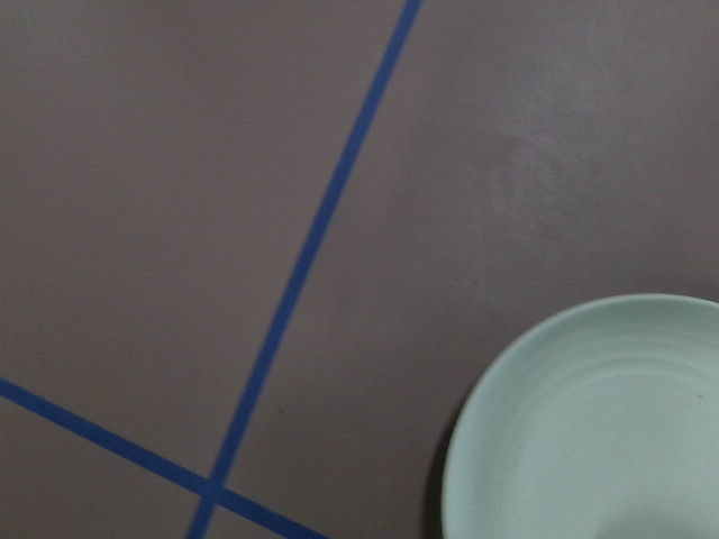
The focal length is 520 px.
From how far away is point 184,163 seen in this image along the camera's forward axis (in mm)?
323

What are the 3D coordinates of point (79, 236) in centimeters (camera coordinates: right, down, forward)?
(-17.4, -1.9, 32.2)

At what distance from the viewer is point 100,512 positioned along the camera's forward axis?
0.29 m

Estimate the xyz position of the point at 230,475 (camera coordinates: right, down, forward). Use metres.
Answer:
(-0.072, 0.117, 0.290)

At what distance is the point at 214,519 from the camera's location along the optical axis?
0.939 feet

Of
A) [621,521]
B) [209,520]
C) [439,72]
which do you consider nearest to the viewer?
[621,521]

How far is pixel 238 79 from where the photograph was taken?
1.079 feet

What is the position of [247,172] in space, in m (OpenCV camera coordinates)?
(-0.069, -0.059, 0.319)

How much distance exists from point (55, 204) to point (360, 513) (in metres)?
0.26

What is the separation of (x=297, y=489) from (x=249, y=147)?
0.20 meters

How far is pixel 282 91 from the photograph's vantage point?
0.33m

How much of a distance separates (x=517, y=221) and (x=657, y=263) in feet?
0.26

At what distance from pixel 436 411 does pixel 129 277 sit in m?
0.20

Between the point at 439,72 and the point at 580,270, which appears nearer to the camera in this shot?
the point at 580,270

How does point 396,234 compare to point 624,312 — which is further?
point 396,234

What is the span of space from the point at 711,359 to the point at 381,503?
19.0 cm

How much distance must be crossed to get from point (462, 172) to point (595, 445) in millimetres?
167

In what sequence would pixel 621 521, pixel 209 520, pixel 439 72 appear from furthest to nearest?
1. pixel 439 72
2. pixel 209 520
3. pixel 621 521

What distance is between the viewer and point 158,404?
30.0cm

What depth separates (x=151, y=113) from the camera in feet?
1.08

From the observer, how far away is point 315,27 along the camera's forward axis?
13.04 inches

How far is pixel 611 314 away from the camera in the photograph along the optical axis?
0.27 meters
